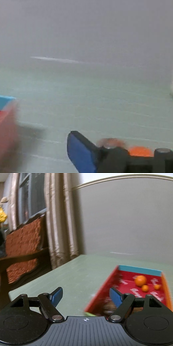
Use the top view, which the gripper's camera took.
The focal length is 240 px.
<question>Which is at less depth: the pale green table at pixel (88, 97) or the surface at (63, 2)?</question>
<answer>The pale green table at pixel (88, 97), I think.</answer>
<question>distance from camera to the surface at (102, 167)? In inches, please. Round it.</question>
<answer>About 3 in from the camera.</answer>
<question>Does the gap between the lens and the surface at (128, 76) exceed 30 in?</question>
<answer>no</answer>
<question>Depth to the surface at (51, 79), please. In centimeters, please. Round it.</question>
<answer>Maybe 50 cm.</answer>
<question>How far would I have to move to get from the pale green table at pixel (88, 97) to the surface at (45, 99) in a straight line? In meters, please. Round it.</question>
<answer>Around 0.08 m.</answer>
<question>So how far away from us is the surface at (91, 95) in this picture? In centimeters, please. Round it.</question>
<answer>The surface at (91, 95) sits about 44 cm away.</answer>
